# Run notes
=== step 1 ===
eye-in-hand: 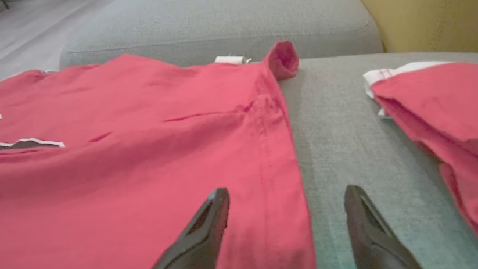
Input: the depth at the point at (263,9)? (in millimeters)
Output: That's 488 mm.
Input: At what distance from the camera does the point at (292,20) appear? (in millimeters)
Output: About 462 mm from the camera.
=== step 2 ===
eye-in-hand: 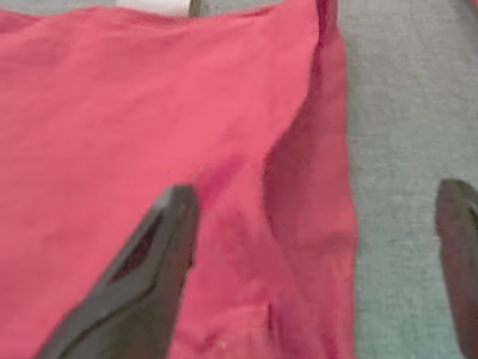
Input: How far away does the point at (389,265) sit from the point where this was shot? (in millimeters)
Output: About 144 mm.
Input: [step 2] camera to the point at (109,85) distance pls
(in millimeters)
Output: About 187 mm.
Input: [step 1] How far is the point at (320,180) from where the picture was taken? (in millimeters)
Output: Looks like 140 mm.
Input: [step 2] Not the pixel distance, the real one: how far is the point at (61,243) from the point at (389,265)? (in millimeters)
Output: 80 mm
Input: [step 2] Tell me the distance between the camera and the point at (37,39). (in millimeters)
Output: The camera is 201 mm from the point at (37,39).
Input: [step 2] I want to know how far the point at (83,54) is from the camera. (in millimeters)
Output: I'd say 196 mm.
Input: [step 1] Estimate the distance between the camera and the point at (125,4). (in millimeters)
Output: About 594 mm.
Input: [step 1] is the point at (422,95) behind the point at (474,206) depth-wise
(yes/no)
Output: Yes.
